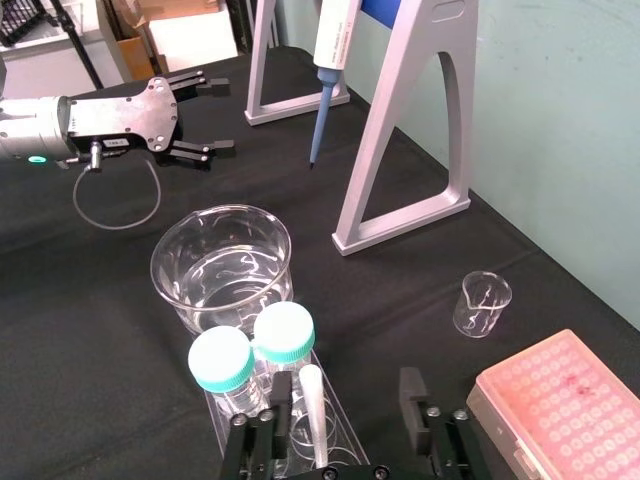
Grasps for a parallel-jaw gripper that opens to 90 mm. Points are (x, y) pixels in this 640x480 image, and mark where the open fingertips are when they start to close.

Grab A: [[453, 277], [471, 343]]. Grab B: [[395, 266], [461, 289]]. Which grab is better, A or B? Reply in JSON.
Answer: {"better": "A", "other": "finger_hits_object"}

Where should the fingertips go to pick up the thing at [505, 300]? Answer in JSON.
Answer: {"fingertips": [[444, 293], [511, 325]]}

